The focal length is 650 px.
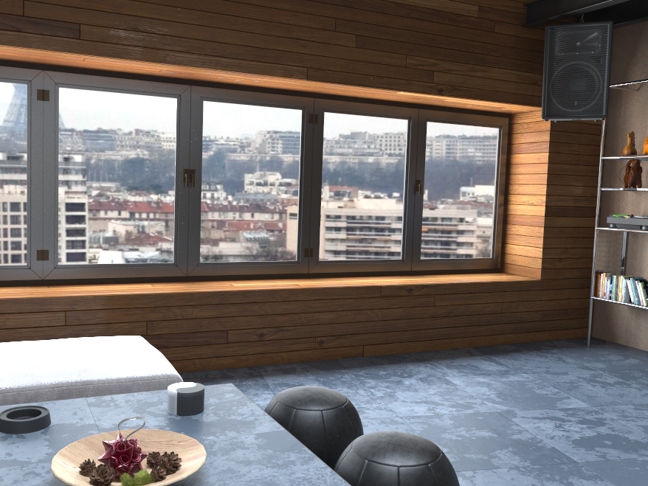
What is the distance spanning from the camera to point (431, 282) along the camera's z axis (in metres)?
5.10

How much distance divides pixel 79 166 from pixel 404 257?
266cm

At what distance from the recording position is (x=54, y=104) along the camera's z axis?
4156mm

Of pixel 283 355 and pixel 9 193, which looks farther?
pixel 283 355

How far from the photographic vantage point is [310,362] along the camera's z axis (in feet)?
15.2

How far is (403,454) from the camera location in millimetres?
1915

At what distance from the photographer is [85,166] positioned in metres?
4.29

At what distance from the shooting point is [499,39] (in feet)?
16.9

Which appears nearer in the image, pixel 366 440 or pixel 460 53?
pixel 366 440

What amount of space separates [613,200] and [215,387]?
4.40m

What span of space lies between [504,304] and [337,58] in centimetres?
242

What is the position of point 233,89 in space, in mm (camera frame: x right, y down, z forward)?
(-651, -1105, 4695)

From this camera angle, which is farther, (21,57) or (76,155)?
(76,155)

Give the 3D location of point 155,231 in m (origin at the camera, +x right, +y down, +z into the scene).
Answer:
(-1.18, -0.08, 4.54)

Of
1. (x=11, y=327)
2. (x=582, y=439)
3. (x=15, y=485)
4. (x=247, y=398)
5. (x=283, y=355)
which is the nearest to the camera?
(x=15, y=485)

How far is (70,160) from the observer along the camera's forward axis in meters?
4.25

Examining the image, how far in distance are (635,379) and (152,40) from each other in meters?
3.89

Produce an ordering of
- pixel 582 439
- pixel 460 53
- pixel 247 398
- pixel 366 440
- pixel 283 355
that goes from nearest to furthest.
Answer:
pixel 366 440, pixel 247 398, pixel 582 439, pixel 283 355, pixel 460 53

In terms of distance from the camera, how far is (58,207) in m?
4.24

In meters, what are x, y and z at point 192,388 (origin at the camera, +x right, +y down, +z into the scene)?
(-0.45, 0.50, 2.26)

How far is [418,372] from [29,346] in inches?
100

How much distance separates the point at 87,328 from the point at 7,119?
4.64 feet

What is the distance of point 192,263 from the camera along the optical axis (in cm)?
466
